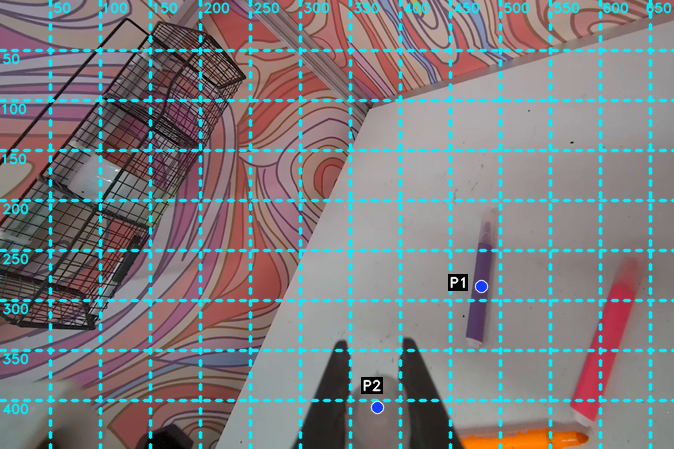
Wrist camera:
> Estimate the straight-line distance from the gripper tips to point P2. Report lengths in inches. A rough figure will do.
1 in
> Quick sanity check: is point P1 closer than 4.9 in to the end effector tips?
no
